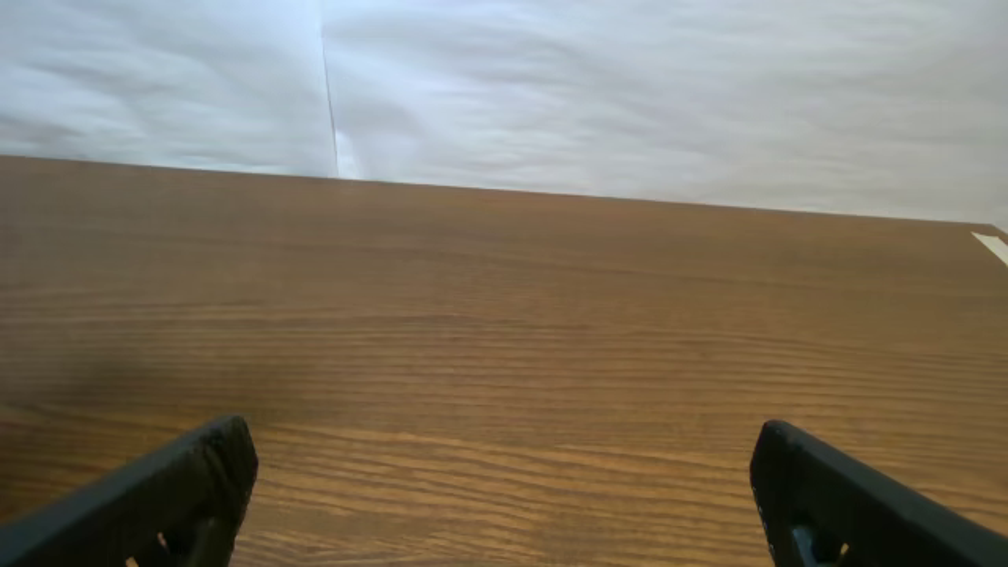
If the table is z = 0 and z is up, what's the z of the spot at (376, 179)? 0.0 inches
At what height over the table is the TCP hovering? 6.6 inches
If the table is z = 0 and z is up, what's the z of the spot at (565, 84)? 5.1 inches
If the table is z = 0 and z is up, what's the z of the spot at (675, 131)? 3.4 inches
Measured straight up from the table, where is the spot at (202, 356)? 0.0 inches
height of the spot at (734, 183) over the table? 1.2 inches
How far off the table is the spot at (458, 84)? 4.9 inches
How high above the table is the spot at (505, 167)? 1.2 inches
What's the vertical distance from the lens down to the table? 9.8 inches
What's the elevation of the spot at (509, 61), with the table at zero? 6.0 inches
